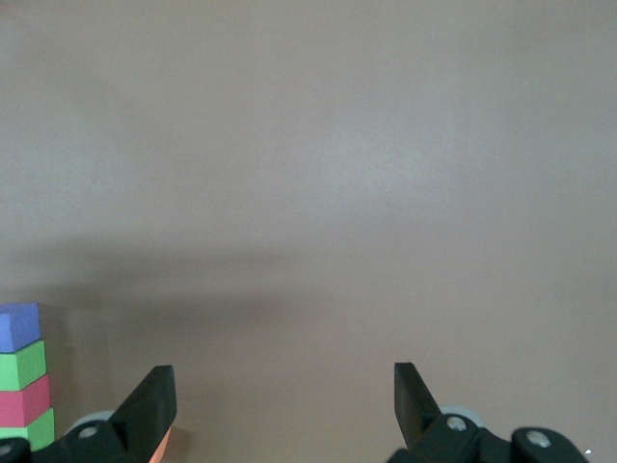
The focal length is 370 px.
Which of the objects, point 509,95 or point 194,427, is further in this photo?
point 194,427

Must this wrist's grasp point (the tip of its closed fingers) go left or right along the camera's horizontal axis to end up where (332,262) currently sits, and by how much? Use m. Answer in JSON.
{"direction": "right", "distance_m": 0.046}

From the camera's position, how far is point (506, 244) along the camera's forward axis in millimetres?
620

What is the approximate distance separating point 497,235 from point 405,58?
0.327 m

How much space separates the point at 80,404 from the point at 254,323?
347mm

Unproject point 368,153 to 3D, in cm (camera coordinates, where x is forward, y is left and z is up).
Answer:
(60.9, -9.4, 12.9)

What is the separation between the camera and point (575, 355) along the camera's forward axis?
636 millimetres

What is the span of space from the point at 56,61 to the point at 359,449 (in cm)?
83.4

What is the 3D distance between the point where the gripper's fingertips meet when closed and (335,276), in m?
0.469

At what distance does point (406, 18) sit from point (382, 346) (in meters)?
0.539

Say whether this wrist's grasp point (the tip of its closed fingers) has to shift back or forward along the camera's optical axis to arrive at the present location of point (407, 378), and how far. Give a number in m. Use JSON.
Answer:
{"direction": "back", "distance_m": 0.026}

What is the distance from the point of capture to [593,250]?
618 mm

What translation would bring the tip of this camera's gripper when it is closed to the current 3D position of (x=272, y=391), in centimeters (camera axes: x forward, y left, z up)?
(48.7, 5.7, -21.7)

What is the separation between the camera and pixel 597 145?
0.601 metres

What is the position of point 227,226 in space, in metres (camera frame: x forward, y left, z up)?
(0.624, 0.140, 0.011)

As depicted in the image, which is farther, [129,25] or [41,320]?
[41,320]

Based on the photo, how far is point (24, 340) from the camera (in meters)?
0.600

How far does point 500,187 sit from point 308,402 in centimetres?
49.0

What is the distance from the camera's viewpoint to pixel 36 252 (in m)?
0.633

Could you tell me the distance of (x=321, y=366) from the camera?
0.645 meters

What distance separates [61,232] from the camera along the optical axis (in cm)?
62.9

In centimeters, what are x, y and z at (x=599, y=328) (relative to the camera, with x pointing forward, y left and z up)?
(63.1, -49.2, -16.3)

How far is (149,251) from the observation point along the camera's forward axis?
63.0 cm

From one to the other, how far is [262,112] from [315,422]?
0.539m

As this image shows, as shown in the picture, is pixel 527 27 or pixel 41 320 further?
pixel 41 320
